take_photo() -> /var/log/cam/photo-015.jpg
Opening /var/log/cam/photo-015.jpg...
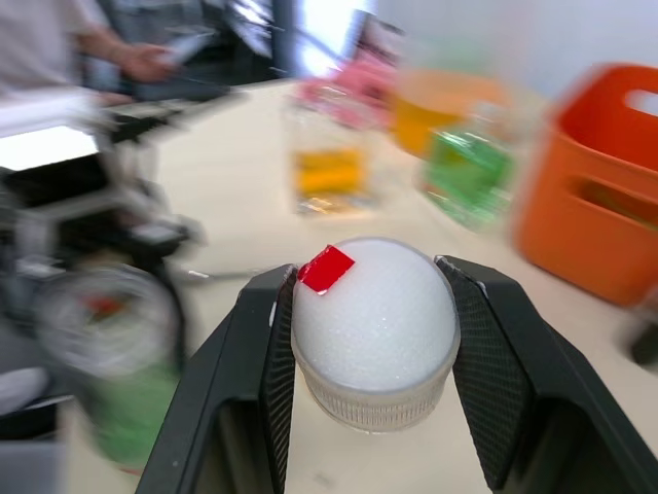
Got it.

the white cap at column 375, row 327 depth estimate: 8.1 centimetres
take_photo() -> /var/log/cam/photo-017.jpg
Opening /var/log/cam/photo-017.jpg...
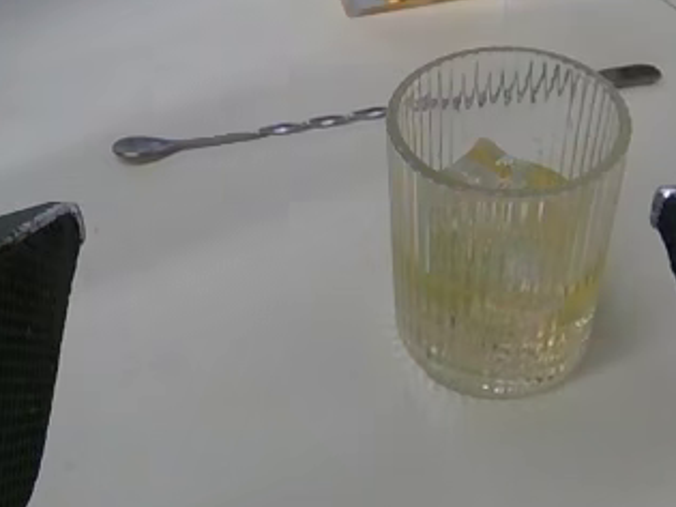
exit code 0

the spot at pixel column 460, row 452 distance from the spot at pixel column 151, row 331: 11.7 centimetres
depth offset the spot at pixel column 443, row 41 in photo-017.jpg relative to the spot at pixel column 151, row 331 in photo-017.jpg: 11.5 centimetres
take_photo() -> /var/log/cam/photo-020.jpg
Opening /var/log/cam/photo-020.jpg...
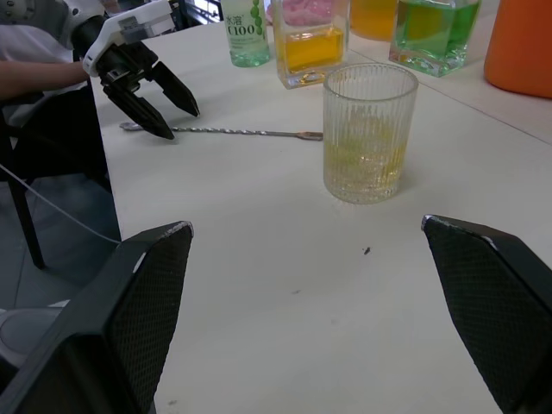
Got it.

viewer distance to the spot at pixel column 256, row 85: 47.2 centimetres
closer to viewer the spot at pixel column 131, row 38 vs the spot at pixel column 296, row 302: The spot at pixel column 296, row 302
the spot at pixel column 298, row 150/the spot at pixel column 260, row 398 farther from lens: The spot at pixel column 298, row 150
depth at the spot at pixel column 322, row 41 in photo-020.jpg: 43.3 centimetres
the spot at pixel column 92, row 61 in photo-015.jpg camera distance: 97.2 centimetres
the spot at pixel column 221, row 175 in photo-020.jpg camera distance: 33.0 centimetres
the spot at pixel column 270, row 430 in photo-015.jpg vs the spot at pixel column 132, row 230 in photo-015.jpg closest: The spot at pixel column 270, row 430 in photo-015.jpg
